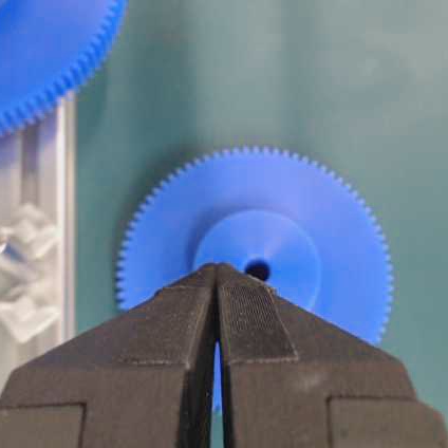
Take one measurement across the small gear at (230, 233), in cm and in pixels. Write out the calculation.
Physical span ≈ 12.5 cm
Opposite edges: (132, 220), (389, 255)
Span in pixels = √((389 - 132)² + (255 - 220)²) = 259 px
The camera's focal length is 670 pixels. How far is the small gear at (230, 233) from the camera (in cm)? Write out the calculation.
Distance from the camera = focal length · physical span / span in pixels = 670 · 12.5 / 259 = 32.3 cm
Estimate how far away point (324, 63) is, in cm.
36.1
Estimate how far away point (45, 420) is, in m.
0.087
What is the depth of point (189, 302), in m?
0.128
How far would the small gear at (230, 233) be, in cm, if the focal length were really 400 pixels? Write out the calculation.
Distance from the camera = focal length · physical span / span in pixels = 400 · 12.5 / 259 = 19.3 cm
